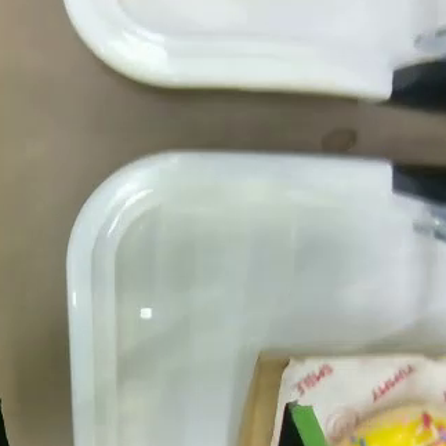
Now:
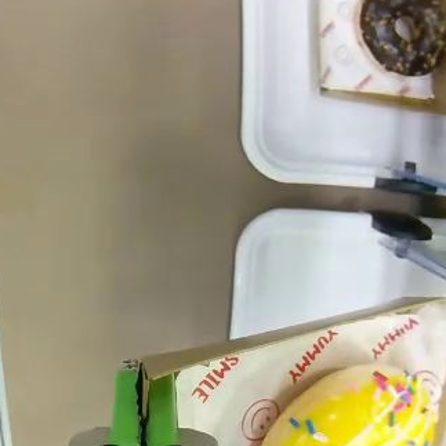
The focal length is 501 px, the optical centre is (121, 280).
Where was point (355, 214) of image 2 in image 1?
[356, 161]
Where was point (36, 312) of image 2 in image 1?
out of view
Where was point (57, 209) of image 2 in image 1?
out of view
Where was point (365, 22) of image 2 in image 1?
out of view
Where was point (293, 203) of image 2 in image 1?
[210, 144]
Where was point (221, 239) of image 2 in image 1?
[52, 231]
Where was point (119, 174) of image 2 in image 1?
out of view
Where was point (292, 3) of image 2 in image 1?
out of view
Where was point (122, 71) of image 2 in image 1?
out of view
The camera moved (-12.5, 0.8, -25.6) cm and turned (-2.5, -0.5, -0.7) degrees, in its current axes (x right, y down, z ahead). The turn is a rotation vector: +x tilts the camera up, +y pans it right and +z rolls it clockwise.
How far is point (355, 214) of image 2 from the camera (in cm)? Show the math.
In image 1: (356, 161)
Lens distortion: too large to triangulate
Depth by eye ≈ 43.3 cm
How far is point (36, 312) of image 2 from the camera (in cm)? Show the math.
In image 1: out of view, so can't triangulate
Depth by eye ≈ 51.5 cm
